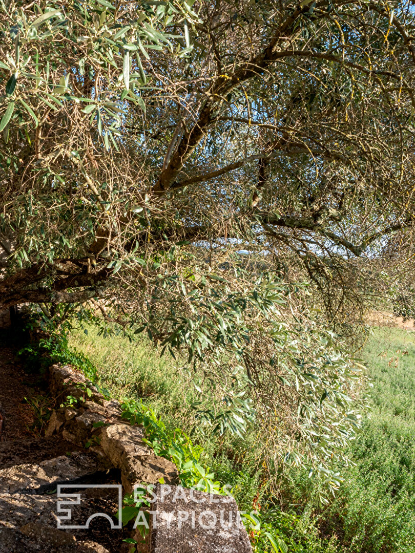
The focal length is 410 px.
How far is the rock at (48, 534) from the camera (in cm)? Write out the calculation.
Edges: (21, 526), (74, 544)
Actual size ≈ 36.2 cm
Size in pixels = √((74 - 21)² + (544 - 526)²) = 56 px
Depth = focal length · actual size / size in pixels = 410 · 36.2 / 56 = 265.0 cm
